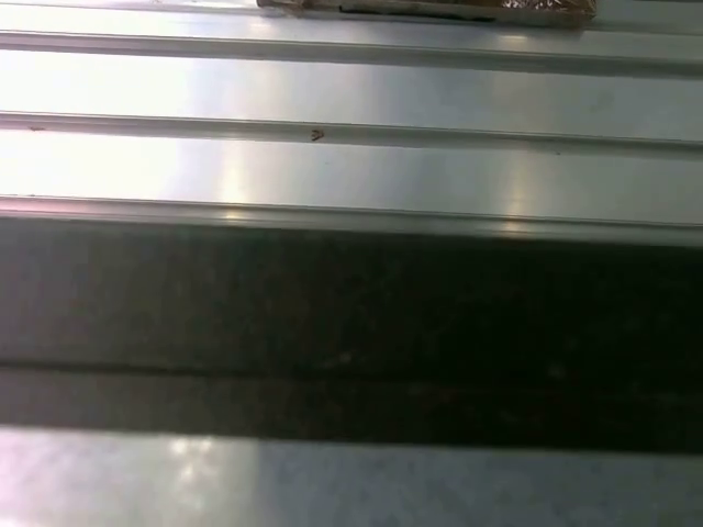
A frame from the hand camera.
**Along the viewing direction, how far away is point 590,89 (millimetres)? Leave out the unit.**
207

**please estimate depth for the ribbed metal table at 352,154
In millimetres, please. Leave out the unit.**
203

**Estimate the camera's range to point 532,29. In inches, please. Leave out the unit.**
8.3

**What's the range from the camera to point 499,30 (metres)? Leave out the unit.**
0.210

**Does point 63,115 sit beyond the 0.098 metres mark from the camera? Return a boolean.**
True

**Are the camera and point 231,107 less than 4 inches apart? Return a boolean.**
False

